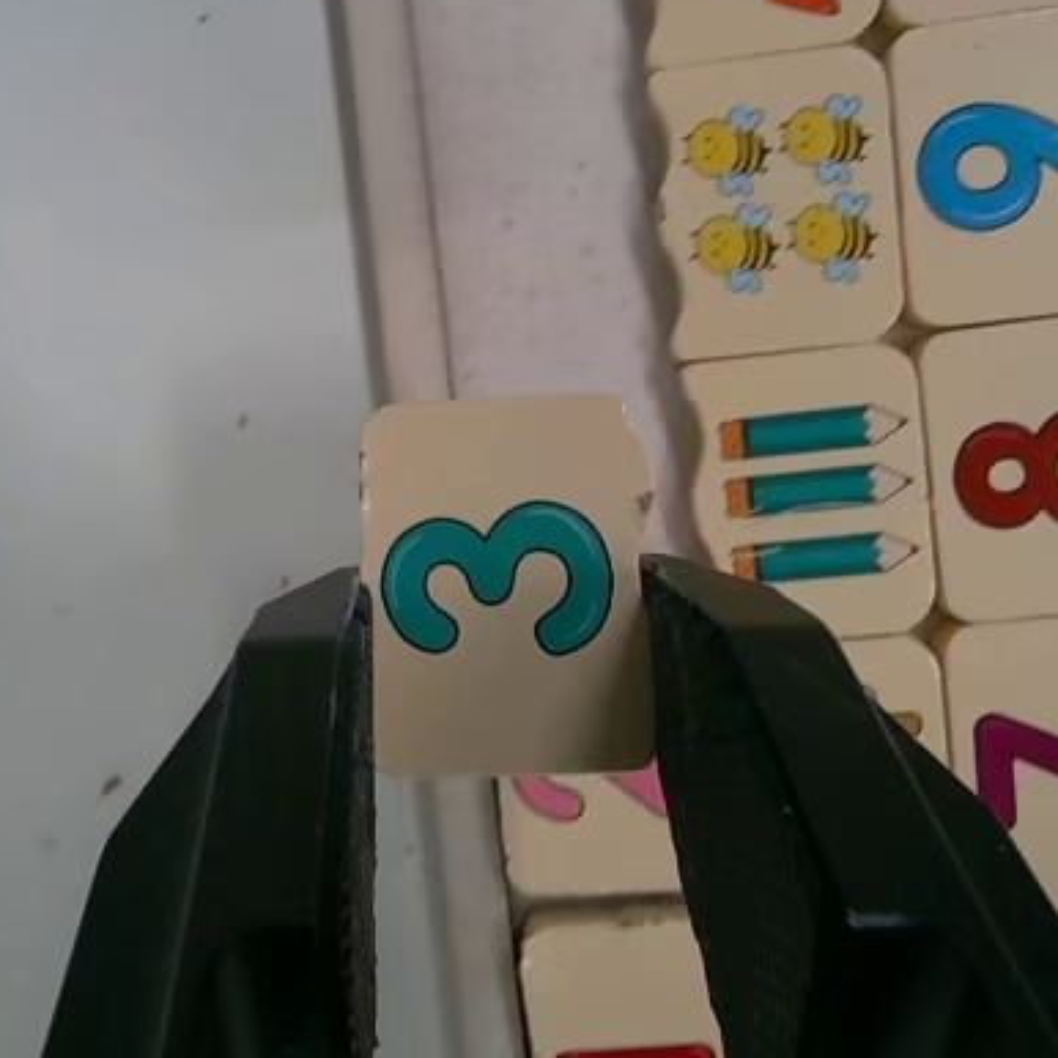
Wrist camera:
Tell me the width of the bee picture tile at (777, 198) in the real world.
2.8 cm
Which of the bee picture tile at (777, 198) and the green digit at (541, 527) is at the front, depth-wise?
That would be the green digit.
